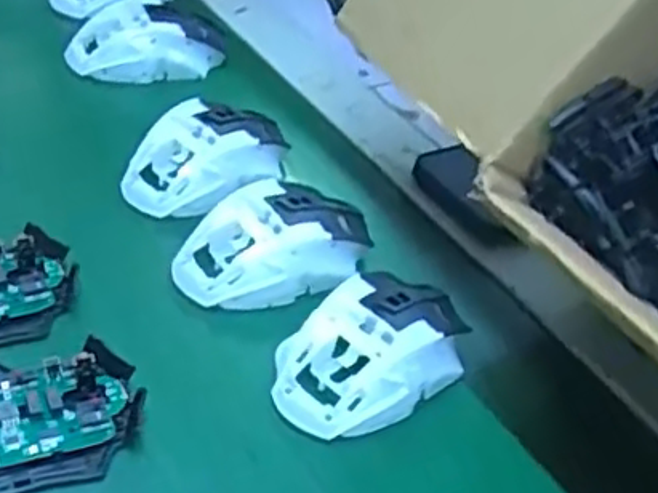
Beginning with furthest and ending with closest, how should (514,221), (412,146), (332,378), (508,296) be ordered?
(412,146) > (508,296) > (332,378) > (514,221)

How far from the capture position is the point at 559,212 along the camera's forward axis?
0.40 meters

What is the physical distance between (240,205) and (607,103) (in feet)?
0.61

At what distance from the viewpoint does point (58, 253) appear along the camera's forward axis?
46.7 cm

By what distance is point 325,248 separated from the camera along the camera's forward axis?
1.593 ft

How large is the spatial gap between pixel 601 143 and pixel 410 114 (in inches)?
9.73

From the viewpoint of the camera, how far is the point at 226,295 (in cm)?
46.7

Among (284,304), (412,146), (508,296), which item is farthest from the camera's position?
(412,146)

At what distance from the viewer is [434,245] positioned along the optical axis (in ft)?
1.83

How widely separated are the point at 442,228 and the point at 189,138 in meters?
0.17

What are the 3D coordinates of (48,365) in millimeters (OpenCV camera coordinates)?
(-130, 56, 399)

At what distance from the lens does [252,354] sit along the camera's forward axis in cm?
45.6

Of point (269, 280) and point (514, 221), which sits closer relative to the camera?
point (514, 221)

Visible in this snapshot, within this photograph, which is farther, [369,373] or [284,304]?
[284,304]

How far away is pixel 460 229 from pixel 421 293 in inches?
4.57

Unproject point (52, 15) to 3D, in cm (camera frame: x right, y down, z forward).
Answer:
(-21.7, -18.2, 68.4)

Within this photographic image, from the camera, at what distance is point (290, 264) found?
473mm

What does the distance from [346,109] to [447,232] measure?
4.81 inches

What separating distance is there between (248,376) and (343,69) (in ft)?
1.05

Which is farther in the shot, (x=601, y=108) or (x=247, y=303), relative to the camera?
(x=247, y=303)

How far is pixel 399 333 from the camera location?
1.423ft

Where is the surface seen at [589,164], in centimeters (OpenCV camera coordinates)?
(10.8, -3.4, 40.9)

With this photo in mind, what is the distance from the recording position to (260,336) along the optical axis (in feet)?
1.52
